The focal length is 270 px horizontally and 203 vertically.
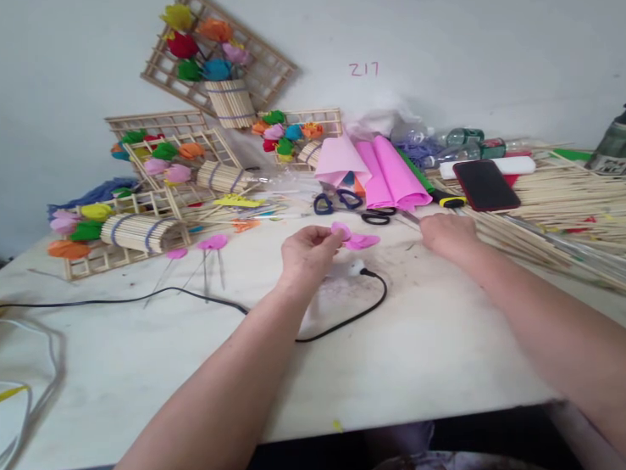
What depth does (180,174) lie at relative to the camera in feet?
1.787

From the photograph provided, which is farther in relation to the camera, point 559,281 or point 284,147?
point 284,147

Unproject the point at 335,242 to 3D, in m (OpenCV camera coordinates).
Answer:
(0.028, 0.012, 0.313)

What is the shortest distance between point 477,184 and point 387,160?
0.189 meters

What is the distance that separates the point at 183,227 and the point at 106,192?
0.345 meters

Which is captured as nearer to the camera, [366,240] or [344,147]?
[366,240]

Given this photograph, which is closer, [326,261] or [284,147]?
[326,261]

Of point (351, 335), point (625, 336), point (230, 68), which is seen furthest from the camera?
point (230, 68)

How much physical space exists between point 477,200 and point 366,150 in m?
0.282

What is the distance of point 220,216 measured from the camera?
562mm

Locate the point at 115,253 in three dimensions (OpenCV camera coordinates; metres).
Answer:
(-0.345, 0.042, 0.516)

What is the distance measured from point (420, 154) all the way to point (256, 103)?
0.401 meters

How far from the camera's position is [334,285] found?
36.5 cm

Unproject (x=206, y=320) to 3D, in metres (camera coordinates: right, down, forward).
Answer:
(-0.134, 0.144, 0.363)

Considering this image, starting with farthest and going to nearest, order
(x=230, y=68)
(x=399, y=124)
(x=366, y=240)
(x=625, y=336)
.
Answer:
1. (x=399, y=124)
2. (x=230, y=68)
3. (x=366, y=240)
4. (x=625, y=336)

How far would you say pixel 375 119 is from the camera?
558mm

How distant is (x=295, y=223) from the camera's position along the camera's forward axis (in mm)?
513

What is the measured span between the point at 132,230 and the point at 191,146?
25.8 cm

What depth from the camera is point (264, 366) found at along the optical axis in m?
0.245

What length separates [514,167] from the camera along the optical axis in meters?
0.472

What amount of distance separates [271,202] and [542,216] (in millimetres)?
496

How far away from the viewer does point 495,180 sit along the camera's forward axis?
1.499 ft

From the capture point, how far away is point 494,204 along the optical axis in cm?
43.5
